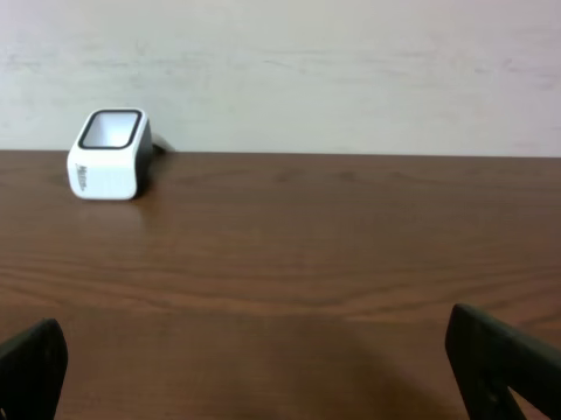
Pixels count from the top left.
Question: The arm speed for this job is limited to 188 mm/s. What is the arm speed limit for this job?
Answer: 188 mm/s

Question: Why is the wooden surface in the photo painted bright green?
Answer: The wooden surface is not green; it is dark brown.

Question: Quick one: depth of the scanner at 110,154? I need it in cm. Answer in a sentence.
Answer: Measured from the camera, the scanner at 110,154 is 44 centimetres away.

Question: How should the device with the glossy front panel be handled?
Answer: It should be gripped gently by the sides of its casing, avoiding contact with the glossy front panel.

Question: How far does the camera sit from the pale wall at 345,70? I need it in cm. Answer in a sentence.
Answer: The pale wall at 345,70 is at a depth of 54 centimetres.

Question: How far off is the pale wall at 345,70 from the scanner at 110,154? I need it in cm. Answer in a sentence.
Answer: distance from the scanner at 110,154 to the pale wall at 345,70 is roughly 33 centimetres

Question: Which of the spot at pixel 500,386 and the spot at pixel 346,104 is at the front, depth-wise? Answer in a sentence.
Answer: Out of the spot at pixel 500,386 and the spot at pixel 346,104, closest to the camera is the spot at pixel 500,386.

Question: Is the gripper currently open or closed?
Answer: The gripper is open, with its two dark fingers spread widely apart.

